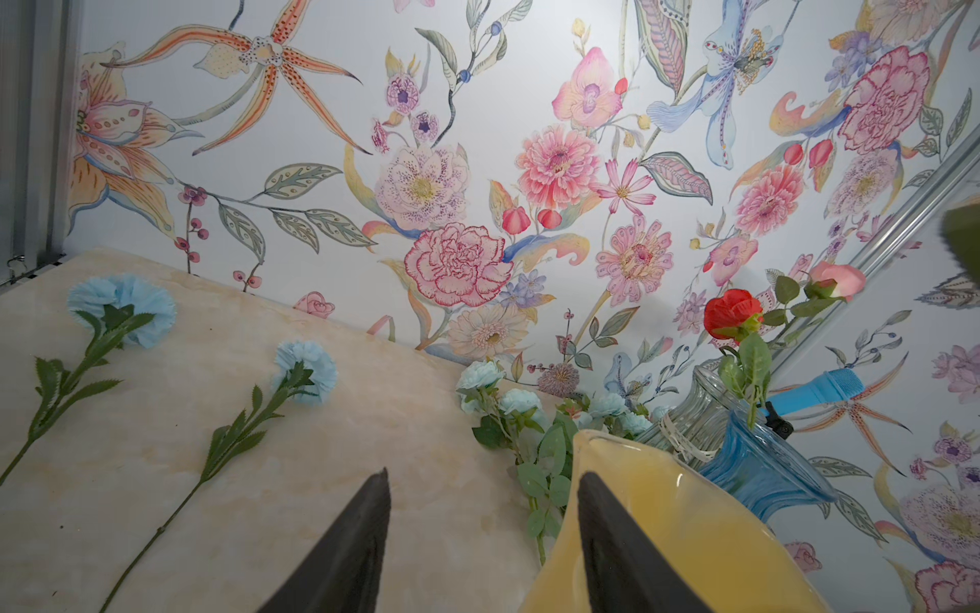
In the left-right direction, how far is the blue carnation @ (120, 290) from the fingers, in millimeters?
left: 318 millimeters

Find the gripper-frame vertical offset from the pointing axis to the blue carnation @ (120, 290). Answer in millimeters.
down: 41 millimeters

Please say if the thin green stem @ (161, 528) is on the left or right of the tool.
left

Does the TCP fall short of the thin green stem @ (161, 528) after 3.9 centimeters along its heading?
yes

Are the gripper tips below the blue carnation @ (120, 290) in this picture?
yes

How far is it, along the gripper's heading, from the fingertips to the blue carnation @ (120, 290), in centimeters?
approx. 20.8 centimeters

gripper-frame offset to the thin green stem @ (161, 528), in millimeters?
left: 217 millimeters; down: 145 millimeters; forward: 78 millimeters

